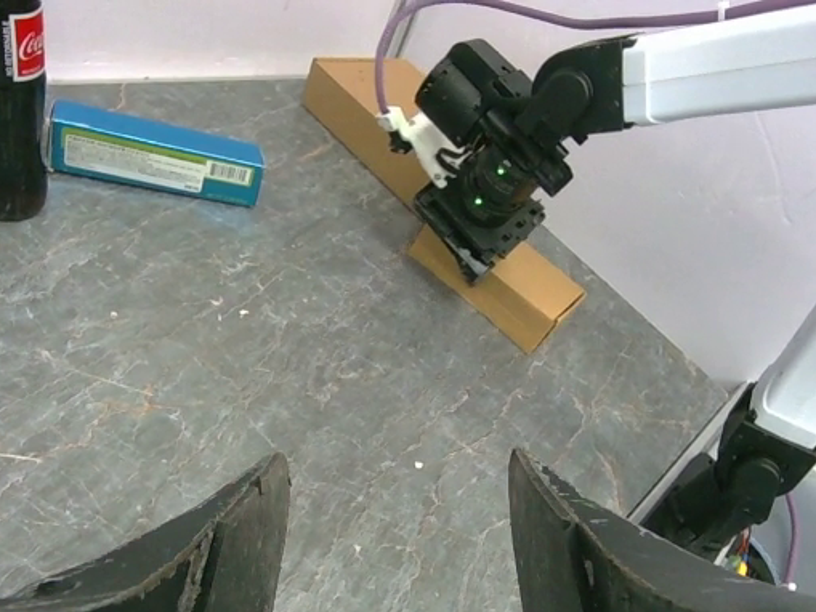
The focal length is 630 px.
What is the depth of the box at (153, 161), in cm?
58.2
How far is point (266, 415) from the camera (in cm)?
49.5
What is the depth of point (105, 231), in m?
0.548
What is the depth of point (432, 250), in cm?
69.6
